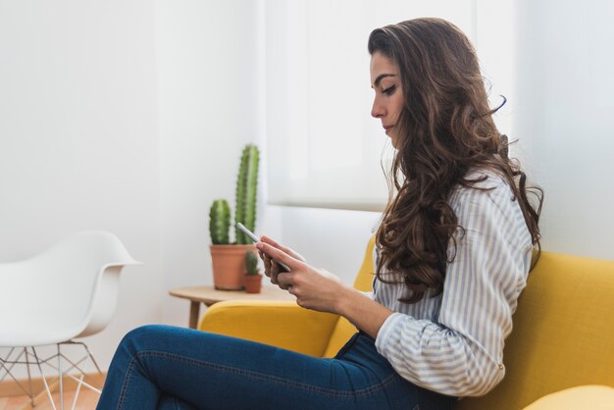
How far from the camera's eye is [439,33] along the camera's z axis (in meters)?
1.41

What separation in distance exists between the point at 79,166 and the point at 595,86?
9.07 feet

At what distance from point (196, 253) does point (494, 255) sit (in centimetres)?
277

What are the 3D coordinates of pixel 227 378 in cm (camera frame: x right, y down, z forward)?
(-15, 32, 133)

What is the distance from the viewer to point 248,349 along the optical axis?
4.44 ft

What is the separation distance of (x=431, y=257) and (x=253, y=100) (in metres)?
2.80

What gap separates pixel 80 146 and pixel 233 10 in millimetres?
1123

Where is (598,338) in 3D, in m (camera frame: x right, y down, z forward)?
(0.46, 0.21, 1.12)

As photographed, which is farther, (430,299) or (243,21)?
(243,21)

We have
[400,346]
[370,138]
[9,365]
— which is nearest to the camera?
[400,346]

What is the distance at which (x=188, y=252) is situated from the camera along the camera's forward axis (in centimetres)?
381

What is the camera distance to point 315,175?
3.19m

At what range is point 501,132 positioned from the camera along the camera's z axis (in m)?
1.76

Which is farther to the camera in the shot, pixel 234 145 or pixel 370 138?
pixel 234 145

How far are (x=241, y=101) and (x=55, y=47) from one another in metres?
0.99

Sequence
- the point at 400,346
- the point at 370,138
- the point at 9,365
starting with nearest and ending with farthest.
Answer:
1. the point at 400,346
2. the point at 370,138
3. the point at 9,365

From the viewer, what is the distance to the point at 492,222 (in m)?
1.23

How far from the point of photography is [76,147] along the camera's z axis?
11.7 feet

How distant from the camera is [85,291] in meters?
3.11

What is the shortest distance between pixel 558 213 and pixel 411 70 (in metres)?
0.44

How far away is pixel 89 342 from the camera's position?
11.8ft

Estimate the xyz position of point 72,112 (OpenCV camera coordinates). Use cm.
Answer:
(-116, -46, 356)

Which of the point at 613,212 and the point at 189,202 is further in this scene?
the point at 189,202
